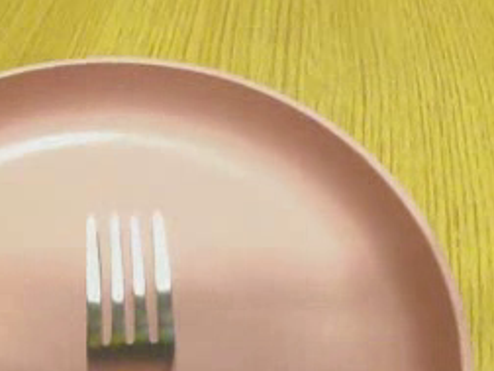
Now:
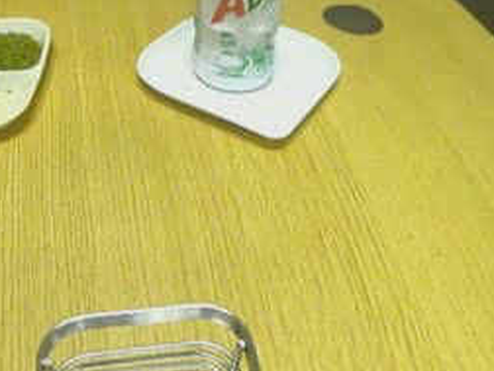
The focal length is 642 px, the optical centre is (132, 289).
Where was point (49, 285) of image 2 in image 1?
out of view
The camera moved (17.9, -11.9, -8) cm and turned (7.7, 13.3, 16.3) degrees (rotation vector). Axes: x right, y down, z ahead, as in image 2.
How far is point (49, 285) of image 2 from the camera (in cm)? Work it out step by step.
Same point in image 1: out of view, so can't triangulate
Depth ≈ 35.7 cm
